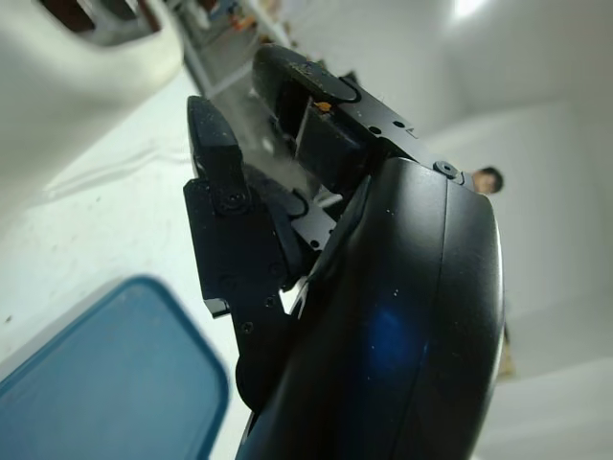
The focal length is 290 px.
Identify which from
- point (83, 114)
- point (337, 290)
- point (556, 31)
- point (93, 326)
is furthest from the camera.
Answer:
point (556, 31)

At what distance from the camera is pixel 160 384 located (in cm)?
24.5

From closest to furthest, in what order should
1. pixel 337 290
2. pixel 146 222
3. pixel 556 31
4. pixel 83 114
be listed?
pixel 337 290
pixel 83 114
pixel 146 222
pixel 556 31

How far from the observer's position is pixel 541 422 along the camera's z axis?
7.877ft

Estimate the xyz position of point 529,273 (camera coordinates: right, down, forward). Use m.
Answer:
(2.284, 0.476, 2.796)

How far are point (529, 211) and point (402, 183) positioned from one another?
11.261 feet

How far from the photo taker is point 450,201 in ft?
0.236

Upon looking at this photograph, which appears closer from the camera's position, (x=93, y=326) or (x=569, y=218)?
(x=93, y=326)

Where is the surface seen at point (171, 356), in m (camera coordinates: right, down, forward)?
(-0.114, 0.121, 0.264)

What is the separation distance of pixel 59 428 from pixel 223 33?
3.080 m

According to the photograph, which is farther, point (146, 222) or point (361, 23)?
point (361, 23)

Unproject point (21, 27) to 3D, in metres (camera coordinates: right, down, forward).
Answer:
(-0.076, -0.055, 0.076)

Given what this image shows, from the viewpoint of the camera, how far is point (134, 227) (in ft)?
0.939

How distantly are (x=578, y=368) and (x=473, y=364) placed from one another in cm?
365.5

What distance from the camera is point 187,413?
25.6cm

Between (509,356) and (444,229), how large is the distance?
363.0 centimetres

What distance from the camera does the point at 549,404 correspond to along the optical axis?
2.433 meters

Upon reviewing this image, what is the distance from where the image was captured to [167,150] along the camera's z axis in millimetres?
378

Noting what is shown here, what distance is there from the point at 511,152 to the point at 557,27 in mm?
1028

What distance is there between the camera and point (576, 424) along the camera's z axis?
7.455 feet

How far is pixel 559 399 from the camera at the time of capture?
2412 mm

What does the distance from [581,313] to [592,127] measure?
170.1cm

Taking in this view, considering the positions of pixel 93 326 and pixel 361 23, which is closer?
pixel 93 326
